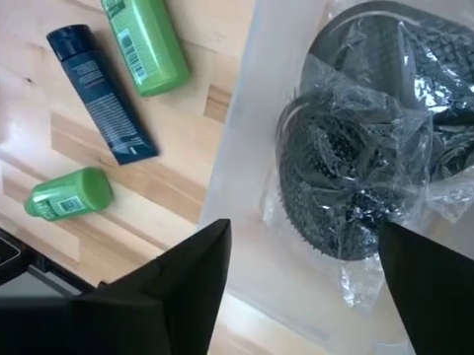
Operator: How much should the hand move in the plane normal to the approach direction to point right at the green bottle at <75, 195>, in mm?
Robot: 179 left; 50 down
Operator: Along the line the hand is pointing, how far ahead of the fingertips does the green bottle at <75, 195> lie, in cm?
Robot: 15.1
